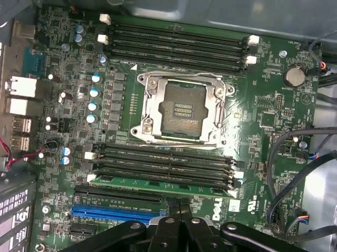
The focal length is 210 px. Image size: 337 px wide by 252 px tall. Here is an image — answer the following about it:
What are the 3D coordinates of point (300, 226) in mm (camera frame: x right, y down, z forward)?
(147, 109, 227)

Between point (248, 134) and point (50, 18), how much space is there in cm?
24.3

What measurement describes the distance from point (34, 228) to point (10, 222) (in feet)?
0.130

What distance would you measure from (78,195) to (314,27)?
0.945 ft

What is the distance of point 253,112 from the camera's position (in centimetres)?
22.3

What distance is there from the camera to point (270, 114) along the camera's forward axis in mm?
224

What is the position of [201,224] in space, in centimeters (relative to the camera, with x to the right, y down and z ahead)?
(1.7, 4.9, 10.7)

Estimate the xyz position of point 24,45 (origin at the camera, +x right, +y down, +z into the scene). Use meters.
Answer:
(-0.139, -0.080, 0.199)

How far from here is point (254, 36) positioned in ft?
0.670

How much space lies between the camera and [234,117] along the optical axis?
22.2cm

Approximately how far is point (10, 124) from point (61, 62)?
8.0 cm

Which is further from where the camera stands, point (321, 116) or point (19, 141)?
point (321, 116)

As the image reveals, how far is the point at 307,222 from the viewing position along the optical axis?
0.700ft

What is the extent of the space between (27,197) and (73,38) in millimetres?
170

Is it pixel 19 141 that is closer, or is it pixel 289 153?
pixel 19 141

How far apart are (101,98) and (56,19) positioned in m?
0.096

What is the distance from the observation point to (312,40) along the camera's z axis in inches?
8.70

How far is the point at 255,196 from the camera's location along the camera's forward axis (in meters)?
0.224

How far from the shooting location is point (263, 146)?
8.81 inches

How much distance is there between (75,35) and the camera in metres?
0.210
